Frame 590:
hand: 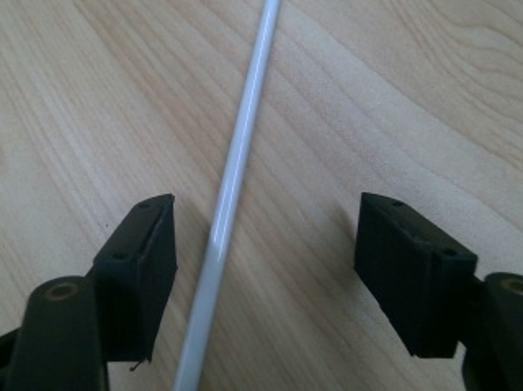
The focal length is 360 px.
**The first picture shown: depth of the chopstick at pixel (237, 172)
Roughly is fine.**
From the look of it, the chopstick at pixel (237, 172) is 11 centimeters from the camera.

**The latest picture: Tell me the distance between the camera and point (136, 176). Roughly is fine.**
The depth of point (136, 176) is 11 centimeters.

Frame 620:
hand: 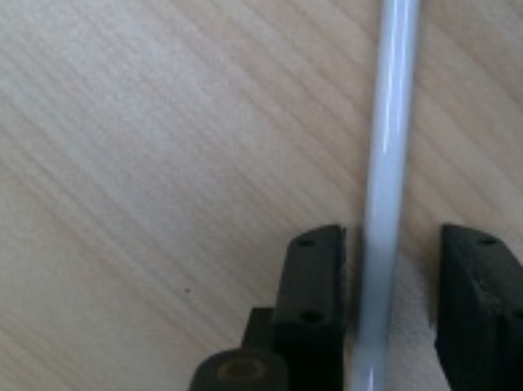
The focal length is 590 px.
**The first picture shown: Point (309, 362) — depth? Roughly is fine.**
Point (309, 362) lies at roughly 10 centimeters from the camera.

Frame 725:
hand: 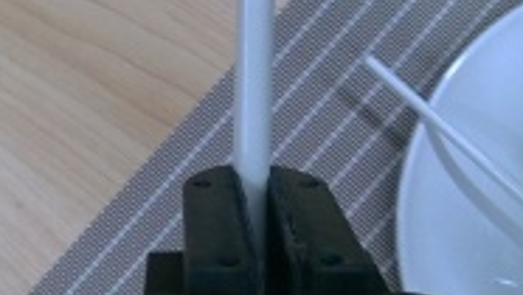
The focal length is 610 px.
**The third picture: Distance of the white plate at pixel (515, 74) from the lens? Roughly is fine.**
The white plate at pixel (515, 74) has a depth from the camera of 25 centimeters.

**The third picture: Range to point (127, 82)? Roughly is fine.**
The camera sees point (127, 82) at a depth of 25 centimeters.

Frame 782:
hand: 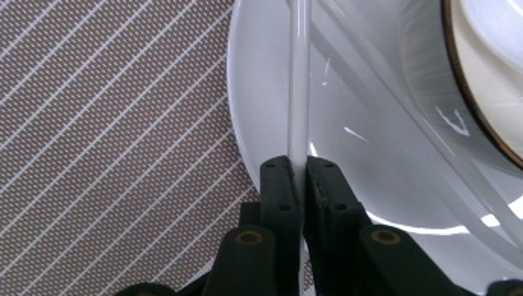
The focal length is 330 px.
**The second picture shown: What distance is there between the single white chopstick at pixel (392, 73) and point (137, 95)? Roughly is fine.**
In the real scene, the single white chopstick at pixel (392, 73) and point (137, 95) are separated by 4 centimeters, point to point.

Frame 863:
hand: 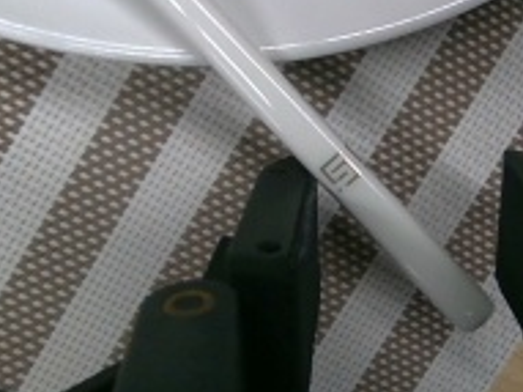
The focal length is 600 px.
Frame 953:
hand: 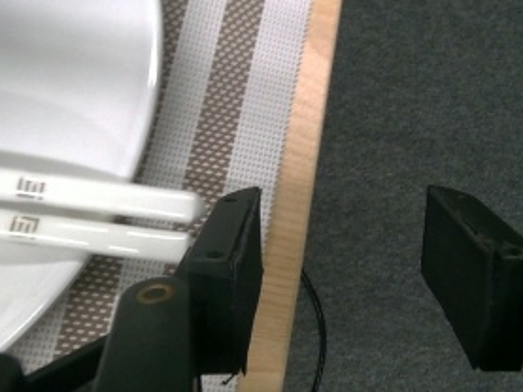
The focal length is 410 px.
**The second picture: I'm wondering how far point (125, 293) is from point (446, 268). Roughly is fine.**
Between point (446, 268) and point (125, 293), the distance is 6 centimeters.

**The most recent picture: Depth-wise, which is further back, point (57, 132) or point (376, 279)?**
Out of point (57, 132) and point (376, 279), the one further from the camera is point (376, 279).

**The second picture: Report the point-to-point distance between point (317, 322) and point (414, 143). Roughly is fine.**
Measured point to point, point (317, 322) and point (414, 143) are 5 centimeters apart.

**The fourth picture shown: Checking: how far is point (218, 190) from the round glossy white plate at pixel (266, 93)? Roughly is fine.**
The actual distance between point (218, 190) and the round glossy white plate at pixel (266, 93) is close to 5 centimeters.

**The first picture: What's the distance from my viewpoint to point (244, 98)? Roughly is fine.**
The range from the camera to point (244, 98) is 11 centimeters.

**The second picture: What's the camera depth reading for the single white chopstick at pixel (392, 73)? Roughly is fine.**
The range from the camera to the single white chopstick at pixel (392, 73) is 9 centimeters.

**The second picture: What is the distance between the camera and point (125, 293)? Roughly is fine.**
Point (125, 293) lies at roughly 11 centimeters from the camera.

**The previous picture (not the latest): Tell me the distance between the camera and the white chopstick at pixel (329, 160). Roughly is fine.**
The camera sees the white chopstick at pixel (329, 160) at a depth of 8 centimeters.

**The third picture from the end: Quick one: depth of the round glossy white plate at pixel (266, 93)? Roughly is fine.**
The z-distance from the camera to the round glossy white plate at pixel (266, 93) is 14 centimeters.

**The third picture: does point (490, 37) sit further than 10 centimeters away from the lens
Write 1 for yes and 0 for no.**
1

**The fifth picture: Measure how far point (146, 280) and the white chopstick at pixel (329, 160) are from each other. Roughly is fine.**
Point (146, 280) and the white chopstick at pixel (329, 160) sit about 5 centimeters from each other.

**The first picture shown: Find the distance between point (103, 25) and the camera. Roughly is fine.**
The z-distance from the camera to point (103, 25) is 12 centimeters.

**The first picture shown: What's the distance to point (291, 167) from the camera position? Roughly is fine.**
Point (291, 167) lies at roughly 11 centimeters from the camera.

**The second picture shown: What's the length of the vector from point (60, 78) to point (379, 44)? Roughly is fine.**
From point (60, 78) to point (379, 44) it is 5 centimeters.

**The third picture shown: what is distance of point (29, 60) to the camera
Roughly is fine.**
The image puts point (29, 60) at a depth of 25 centimeters.

